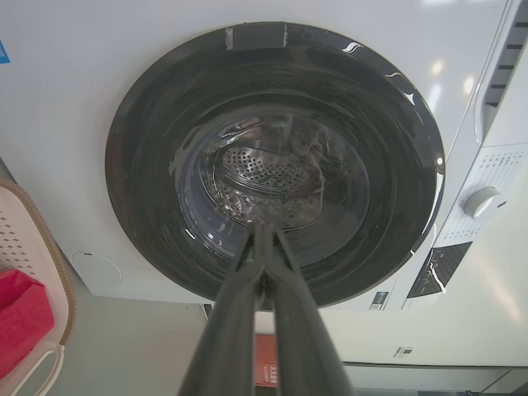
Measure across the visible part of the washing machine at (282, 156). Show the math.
Real span ≈ 79.5 cm
Edges: (0, 156), (524, 156)
Span in the image = 524 − 0 = 524 px
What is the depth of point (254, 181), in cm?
44.9
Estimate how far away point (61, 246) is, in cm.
54.4
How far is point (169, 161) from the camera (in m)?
0.38
